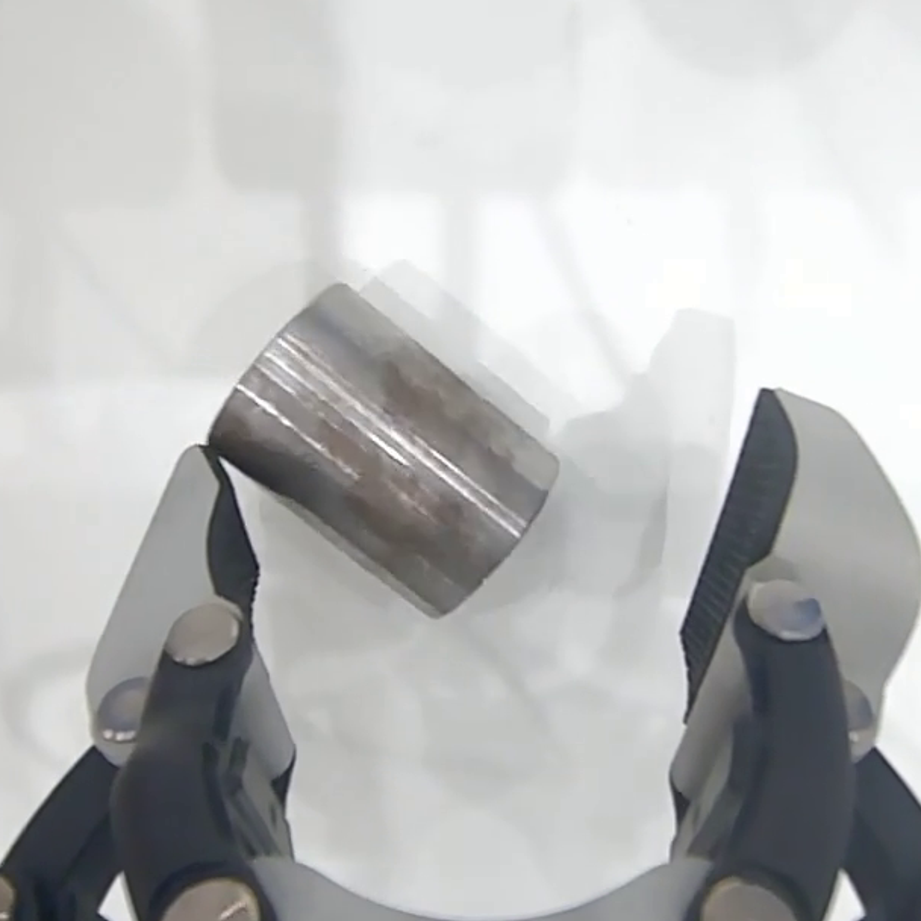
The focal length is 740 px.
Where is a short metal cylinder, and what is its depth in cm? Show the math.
Position in the image: (344, 418)
Edge pixels: (324, 529), (450, 371)
Size in the image = √((450 − 324)² + (529 − 371)²) = 202 px
Actual size ≈ 3.2 cm
Depth = focal length × actual size ÷ size in the image = 740 × 3.2 ÷ 202 = 11.7 cm
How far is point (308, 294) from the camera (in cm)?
14.3
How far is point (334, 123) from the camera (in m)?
0.133
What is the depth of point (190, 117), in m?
0.135
